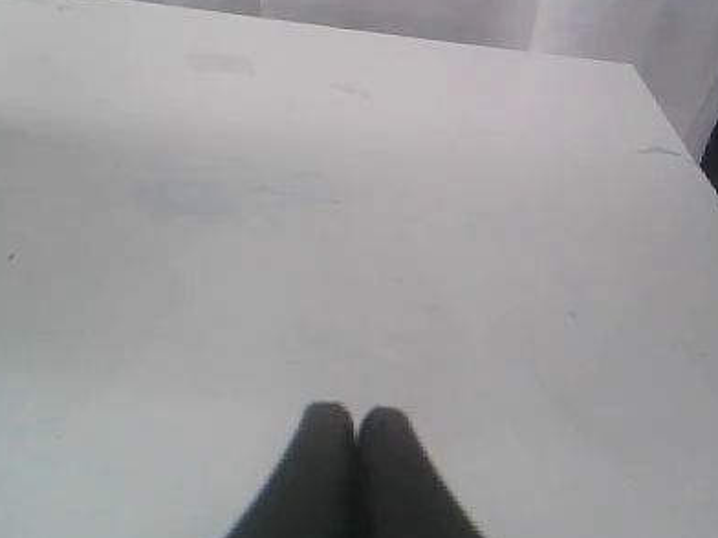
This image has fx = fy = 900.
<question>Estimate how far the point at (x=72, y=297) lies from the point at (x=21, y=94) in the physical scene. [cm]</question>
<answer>21 cm.</answer>
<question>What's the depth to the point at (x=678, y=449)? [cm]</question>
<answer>37 cm.</answer>
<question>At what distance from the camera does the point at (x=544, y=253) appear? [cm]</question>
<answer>48 cm.</answer>
